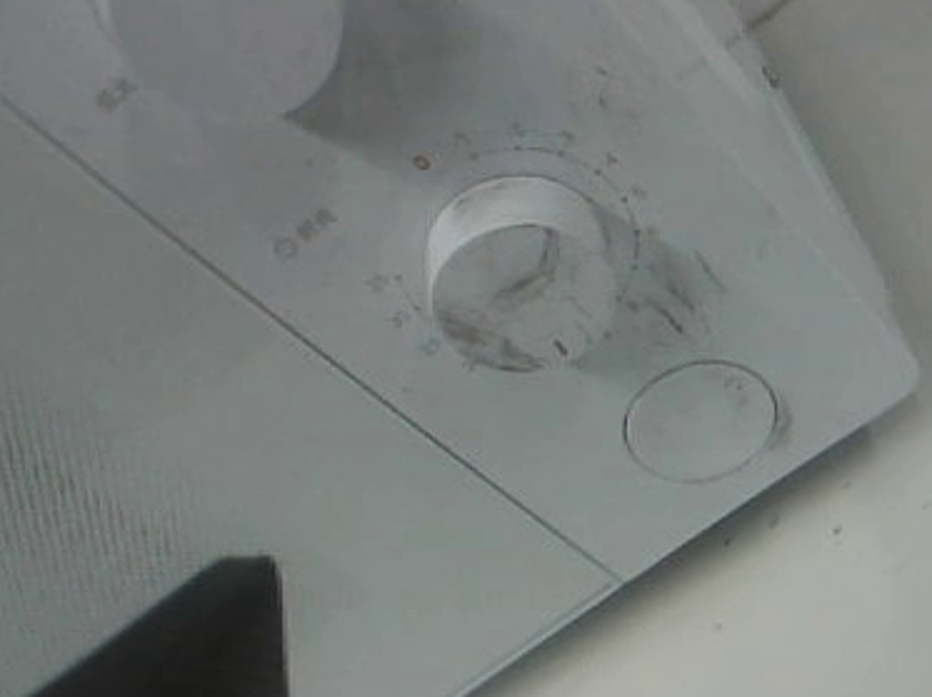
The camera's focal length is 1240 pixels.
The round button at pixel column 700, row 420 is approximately 35 mm in width.
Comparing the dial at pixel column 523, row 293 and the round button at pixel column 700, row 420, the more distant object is the round button.
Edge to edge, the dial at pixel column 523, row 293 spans 35 mm.
